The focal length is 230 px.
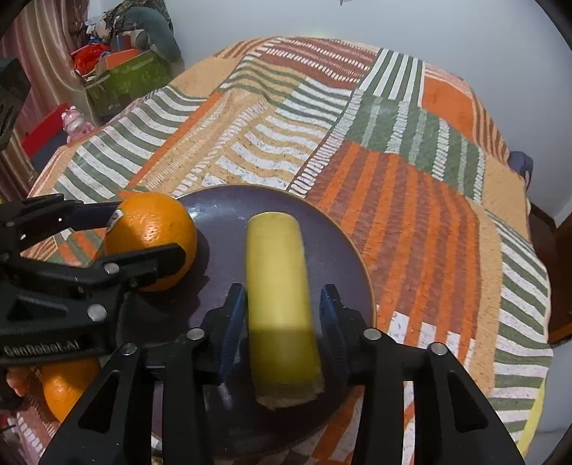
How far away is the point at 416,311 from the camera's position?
0.425 feet

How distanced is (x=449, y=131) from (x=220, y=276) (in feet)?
1.081

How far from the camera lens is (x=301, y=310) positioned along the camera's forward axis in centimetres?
10.8

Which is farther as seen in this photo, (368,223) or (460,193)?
(460,193)

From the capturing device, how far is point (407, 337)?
0.120m

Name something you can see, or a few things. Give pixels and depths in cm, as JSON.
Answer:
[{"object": "plate", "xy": [336, 249], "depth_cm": 14.8}]

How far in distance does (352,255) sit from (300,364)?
0.079 m

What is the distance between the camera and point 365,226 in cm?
17.0

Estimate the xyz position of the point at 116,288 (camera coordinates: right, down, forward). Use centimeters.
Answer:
(-6.7, 2.2, 7.1)

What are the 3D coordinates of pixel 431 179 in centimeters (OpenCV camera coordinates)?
(16.5, -6.0, 21.6)

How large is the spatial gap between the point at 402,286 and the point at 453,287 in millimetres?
48

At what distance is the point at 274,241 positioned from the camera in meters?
0.130

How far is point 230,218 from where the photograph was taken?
6.66 inches

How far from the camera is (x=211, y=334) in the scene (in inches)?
2.95

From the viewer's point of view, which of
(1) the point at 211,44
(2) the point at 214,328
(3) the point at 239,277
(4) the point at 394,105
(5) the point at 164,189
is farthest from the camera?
(1) the point at 211,44

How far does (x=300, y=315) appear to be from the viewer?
0.106m

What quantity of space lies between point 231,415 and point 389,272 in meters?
0.136

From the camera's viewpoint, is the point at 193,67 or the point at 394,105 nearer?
the point at 394,105
